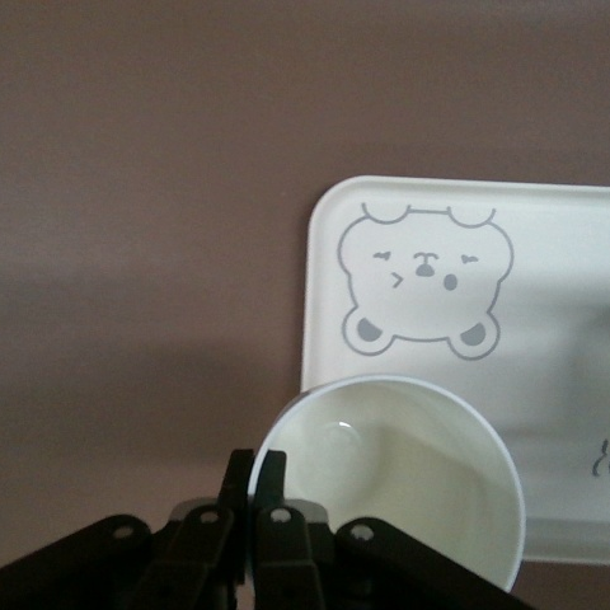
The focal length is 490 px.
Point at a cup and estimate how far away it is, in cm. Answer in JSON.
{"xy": [389, 447], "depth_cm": 20.2}
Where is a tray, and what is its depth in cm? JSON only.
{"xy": [502, 292], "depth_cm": 28.9}
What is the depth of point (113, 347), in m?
0.299
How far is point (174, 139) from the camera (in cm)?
29.1
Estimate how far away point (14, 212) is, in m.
0.295
